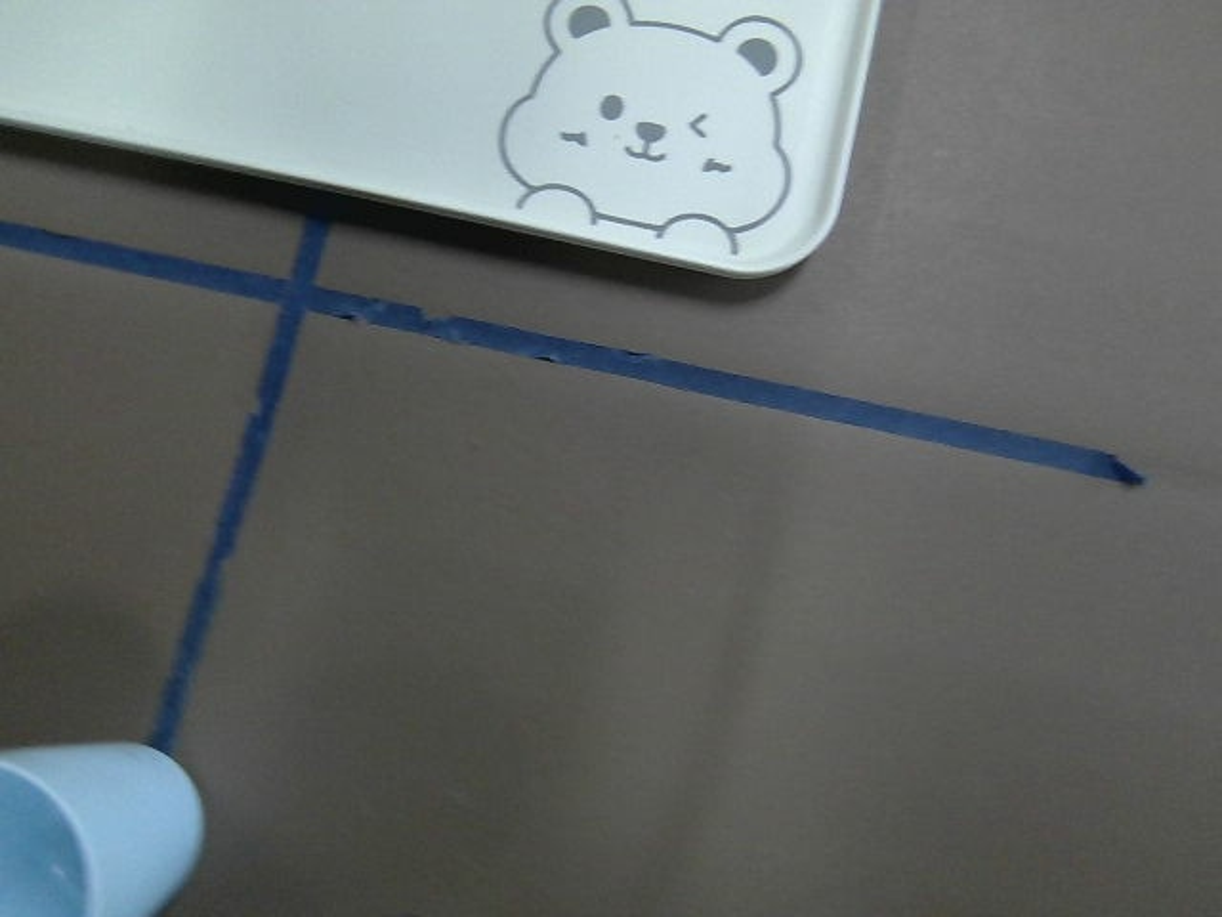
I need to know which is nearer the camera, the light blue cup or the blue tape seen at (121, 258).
The light blue cup is closest.
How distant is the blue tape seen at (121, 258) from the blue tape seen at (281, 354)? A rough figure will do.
I get 74 millimetres.
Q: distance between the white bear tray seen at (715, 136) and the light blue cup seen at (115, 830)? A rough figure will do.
About 304 millimetres.
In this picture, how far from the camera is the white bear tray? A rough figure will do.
I'd estimate 341 millimetres.
